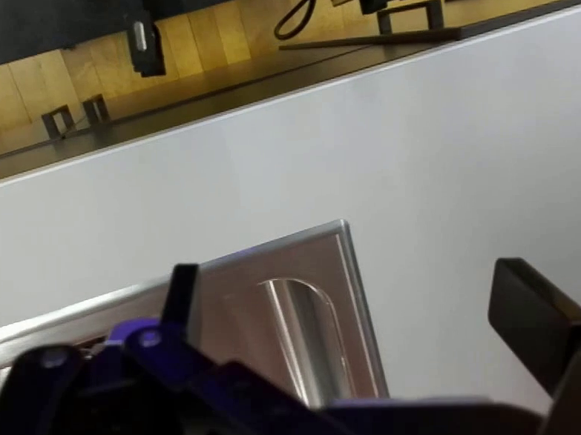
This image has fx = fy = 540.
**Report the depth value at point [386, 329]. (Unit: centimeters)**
About 49.2 cm.

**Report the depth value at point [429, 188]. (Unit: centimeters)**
About 45.9 cm.

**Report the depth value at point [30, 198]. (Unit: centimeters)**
About 37.8 cm.

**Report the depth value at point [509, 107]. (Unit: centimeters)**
About 44.8 cm.

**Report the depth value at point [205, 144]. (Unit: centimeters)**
About 39.7 cm.

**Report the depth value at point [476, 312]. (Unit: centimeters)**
About 50.4 cm.

